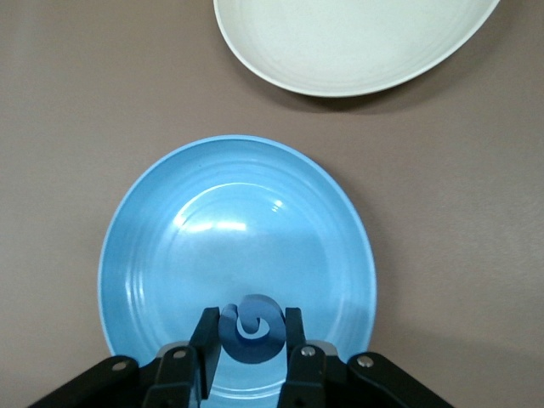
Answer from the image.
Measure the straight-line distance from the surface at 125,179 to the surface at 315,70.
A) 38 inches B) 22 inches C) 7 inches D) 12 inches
C)

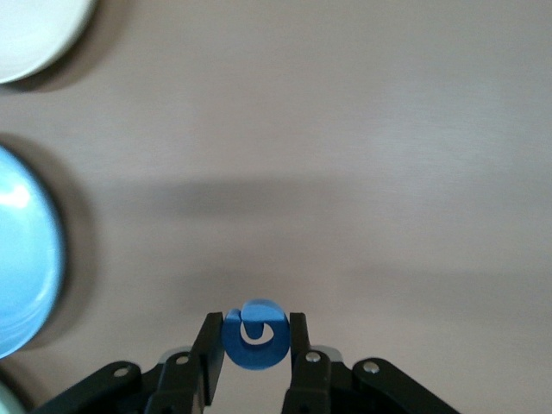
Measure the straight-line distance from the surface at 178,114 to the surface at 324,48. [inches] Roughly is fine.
5 inches

